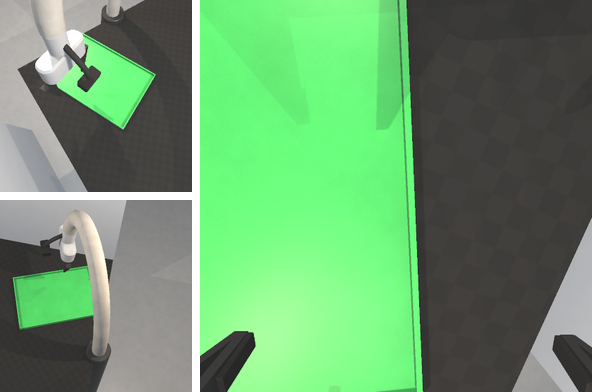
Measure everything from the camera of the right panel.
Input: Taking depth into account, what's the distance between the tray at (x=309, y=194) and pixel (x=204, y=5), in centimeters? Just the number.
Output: 12.1
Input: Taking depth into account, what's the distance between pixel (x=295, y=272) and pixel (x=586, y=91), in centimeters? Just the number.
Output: 22.4
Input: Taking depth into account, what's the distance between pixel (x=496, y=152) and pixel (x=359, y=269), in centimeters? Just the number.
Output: 11.9
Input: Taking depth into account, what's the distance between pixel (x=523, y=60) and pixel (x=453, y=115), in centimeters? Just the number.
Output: 5.6
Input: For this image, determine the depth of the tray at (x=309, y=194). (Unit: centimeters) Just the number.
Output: 18.3
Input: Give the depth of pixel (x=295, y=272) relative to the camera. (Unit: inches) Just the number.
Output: 7.4
